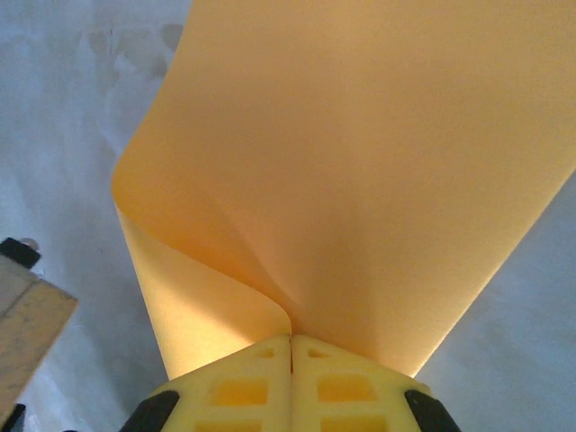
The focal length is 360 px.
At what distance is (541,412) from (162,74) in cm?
12.6

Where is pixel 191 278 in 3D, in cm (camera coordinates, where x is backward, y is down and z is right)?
(-10.9, 1.8, -3.0)

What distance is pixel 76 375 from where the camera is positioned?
0.153 metres

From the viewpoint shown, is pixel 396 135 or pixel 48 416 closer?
pixel 396 135

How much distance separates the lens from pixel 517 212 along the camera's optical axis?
0.066 metres

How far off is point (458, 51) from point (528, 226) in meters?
0.036

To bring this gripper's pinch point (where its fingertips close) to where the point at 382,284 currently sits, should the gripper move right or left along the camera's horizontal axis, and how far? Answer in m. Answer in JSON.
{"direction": "right", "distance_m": 0.021}

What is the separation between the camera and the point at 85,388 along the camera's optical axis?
15.1 centimetres

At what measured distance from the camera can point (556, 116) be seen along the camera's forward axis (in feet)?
0.202

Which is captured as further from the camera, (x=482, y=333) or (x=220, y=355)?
(x=220, y=355)

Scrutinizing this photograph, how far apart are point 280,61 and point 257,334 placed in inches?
2.82

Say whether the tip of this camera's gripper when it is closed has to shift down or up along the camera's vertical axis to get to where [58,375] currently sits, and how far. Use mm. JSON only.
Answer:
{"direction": "down", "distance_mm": 37}

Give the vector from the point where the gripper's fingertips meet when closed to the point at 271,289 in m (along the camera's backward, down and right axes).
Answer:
(-0.001, -0.017, -0.005)

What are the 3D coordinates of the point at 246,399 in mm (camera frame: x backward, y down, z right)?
(-69, 35, -8)

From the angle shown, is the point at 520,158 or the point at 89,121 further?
the point at 89,121

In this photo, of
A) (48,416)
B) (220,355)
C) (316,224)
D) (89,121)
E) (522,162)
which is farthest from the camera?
(48,416)

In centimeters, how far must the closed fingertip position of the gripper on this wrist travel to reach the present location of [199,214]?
4.7

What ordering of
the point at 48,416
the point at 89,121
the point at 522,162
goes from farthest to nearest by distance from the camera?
the point at 48,416 → the point at 89,121 → the point at 522,162

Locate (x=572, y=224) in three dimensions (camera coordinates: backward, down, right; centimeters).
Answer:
(-6.2, 0.1, 5.1)

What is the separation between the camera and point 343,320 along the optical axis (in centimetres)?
8.6

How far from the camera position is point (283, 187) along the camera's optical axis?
0.090 metres

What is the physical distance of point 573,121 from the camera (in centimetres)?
6.1

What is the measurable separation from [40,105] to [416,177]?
0.150 meters

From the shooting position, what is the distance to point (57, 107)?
0.449 ft

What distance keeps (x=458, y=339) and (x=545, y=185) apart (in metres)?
0.035

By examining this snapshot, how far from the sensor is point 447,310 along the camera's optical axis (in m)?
0.074

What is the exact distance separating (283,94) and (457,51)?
3.9cm
